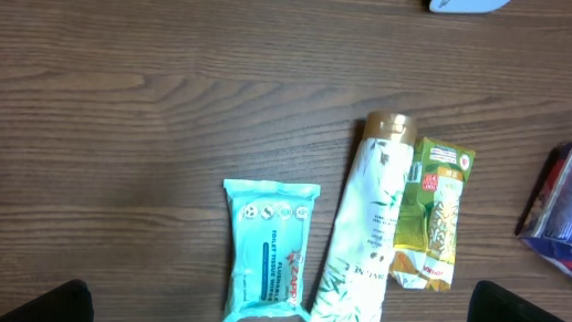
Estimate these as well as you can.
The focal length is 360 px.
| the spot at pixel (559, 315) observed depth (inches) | 15.0 |
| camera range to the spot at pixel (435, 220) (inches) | 12.5 |
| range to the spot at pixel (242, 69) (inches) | 13.9 |
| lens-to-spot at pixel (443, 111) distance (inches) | 15.2 |
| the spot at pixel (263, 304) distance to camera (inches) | 12.0 |
